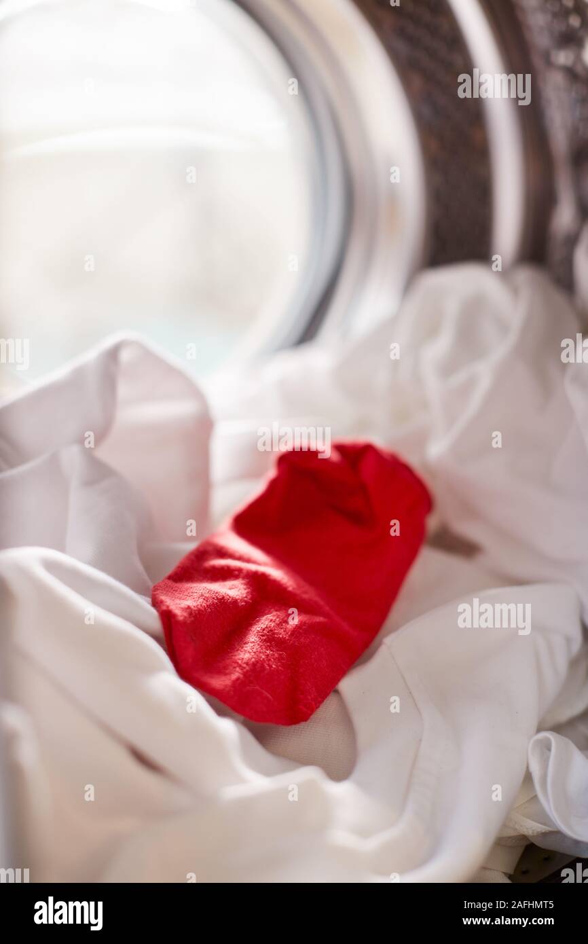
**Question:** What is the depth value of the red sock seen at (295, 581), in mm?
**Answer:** Around 583 mm.

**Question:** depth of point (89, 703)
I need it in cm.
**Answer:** Around 50.2 cm.

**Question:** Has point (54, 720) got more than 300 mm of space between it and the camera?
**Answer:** Yes

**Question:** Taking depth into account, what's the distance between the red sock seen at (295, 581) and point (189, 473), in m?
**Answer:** ~0.100 m

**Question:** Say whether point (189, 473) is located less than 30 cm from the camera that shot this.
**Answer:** No

